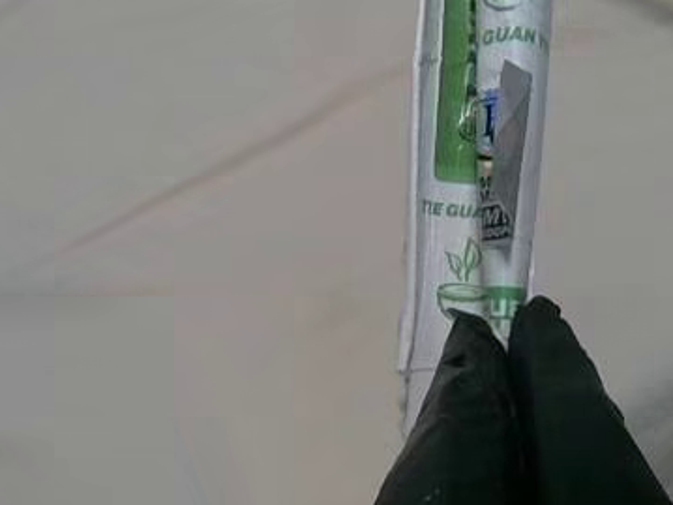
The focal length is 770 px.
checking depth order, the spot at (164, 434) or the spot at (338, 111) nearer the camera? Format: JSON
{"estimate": "spot at (164, 434)"}

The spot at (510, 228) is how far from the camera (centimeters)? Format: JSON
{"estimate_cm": 11.4}

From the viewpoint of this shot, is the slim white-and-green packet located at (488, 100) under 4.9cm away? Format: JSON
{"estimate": false}

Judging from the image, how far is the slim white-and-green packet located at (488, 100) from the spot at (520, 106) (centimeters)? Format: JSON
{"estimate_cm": 0.5}

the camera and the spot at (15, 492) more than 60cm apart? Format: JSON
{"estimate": false}

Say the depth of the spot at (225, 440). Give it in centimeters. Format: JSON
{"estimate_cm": 37.1}

